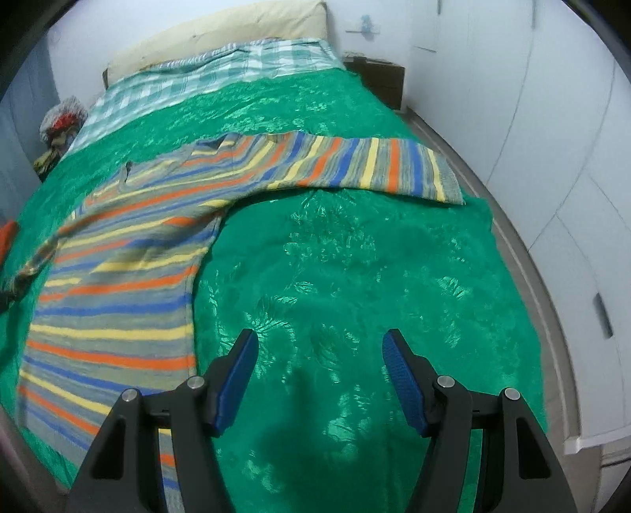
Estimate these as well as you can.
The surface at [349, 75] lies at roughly 650 millimetres from the camera.
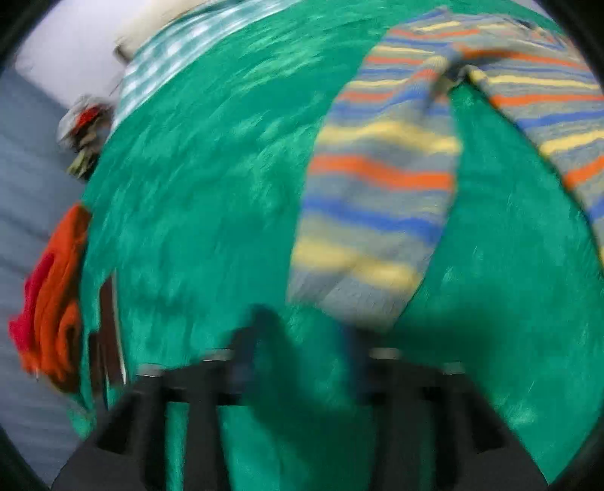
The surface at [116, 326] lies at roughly 181 millimetres from the camera.
